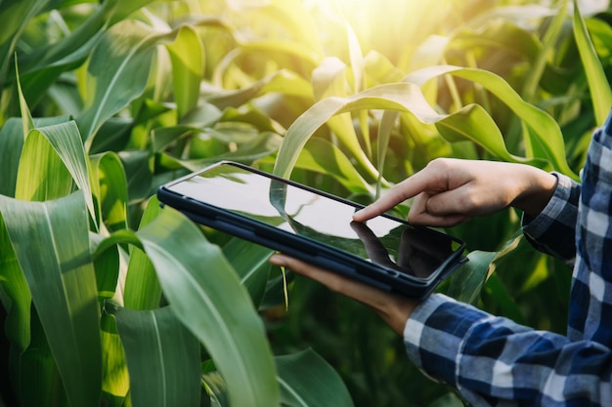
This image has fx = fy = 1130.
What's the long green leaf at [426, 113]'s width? 0.059 meters.
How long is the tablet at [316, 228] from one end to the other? 0.235 meters.
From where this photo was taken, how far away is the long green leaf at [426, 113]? 0.974 meters.
